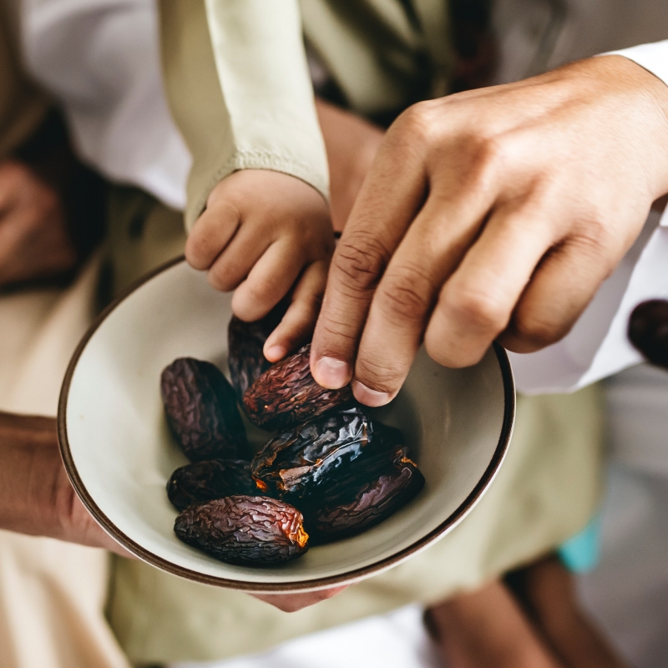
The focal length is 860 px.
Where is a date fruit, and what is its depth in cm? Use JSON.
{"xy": [244, 530], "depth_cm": 27.7}
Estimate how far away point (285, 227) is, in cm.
31.7
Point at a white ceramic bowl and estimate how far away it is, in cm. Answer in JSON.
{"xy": [149, 453], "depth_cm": 31.1}
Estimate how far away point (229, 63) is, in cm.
36.2
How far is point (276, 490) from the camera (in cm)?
29.6
